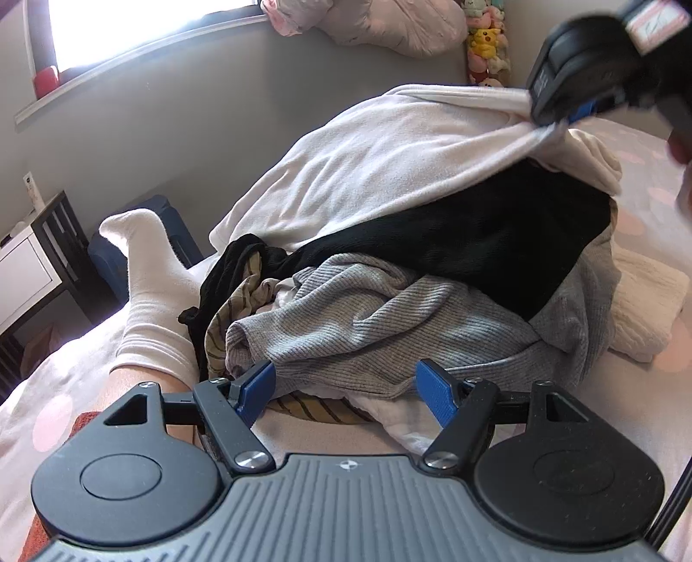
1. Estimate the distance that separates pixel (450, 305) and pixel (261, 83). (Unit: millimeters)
~1119 millimeters
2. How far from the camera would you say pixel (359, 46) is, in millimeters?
~1085 millimeters
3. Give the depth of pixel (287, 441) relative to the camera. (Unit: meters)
~0.185 meters
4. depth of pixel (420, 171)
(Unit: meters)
~0.219 meters
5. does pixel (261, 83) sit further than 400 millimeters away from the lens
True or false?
true
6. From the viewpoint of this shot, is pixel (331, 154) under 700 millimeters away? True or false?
true
